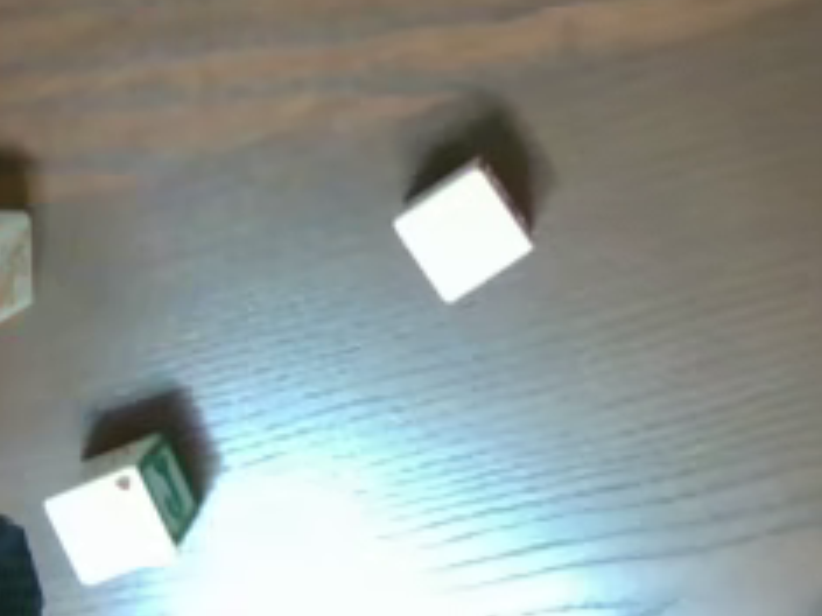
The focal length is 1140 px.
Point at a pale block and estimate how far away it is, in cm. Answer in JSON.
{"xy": [120, 516], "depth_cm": 34.0}
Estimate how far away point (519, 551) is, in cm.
38.0
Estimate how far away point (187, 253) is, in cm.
36.1
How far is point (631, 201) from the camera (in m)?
0.365
